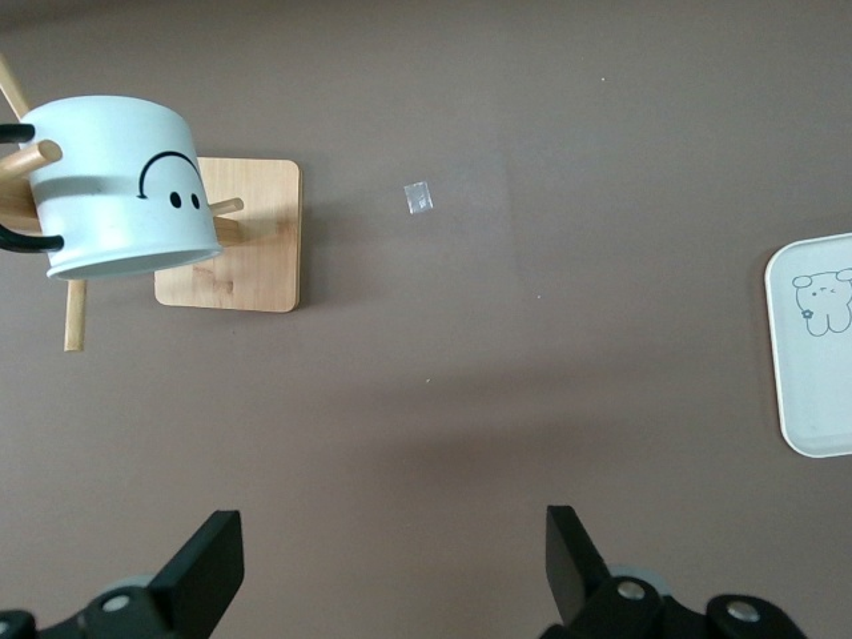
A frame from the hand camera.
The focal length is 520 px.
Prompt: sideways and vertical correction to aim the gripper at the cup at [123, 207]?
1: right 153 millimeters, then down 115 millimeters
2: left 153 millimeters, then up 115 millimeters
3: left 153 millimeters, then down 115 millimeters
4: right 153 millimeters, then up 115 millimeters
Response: 2

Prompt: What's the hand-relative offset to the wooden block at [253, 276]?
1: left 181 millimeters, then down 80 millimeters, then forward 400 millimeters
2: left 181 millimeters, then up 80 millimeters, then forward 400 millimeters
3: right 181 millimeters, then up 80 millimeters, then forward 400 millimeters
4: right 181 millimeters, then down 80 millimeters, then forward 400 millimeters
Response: 2

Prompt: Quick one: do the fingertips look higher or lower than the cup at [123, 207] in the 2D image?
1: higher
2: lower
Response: 2

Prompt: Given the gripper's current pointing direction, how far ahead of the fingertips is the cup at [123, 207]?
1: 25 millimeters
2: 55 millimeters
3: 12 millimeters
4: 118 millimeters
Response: 4

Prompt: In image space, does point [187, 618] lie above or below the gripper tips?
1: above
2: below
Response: 2

